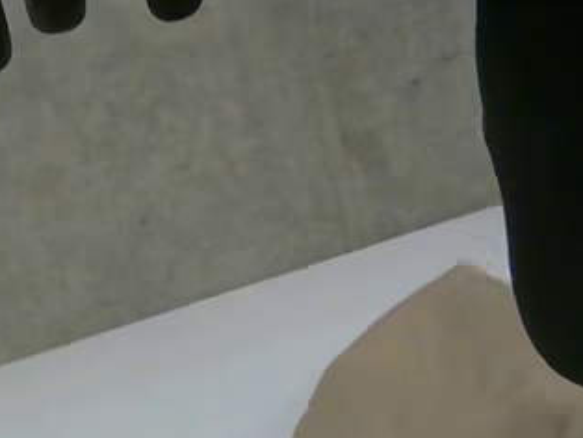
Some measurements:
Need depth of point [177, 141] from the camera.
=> 732 millimeters
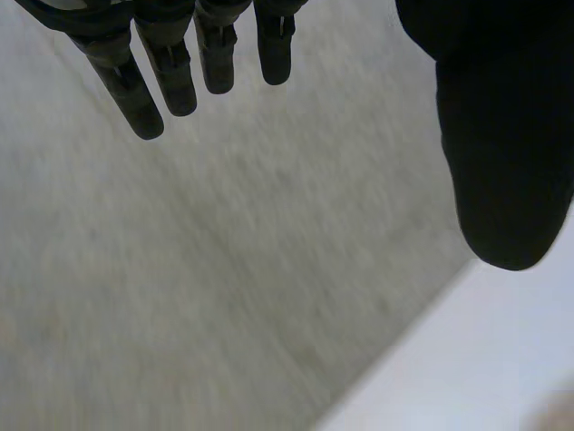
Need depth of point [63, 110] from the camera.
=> 623 millimeters
